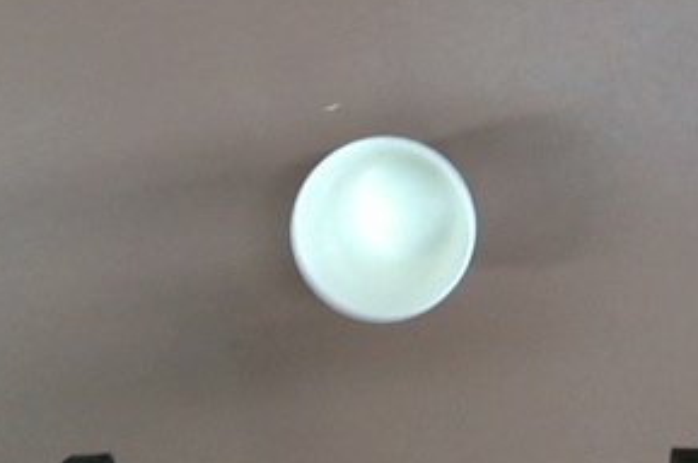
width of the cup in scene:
3.1 inches.
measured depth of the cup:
16.2 inches.
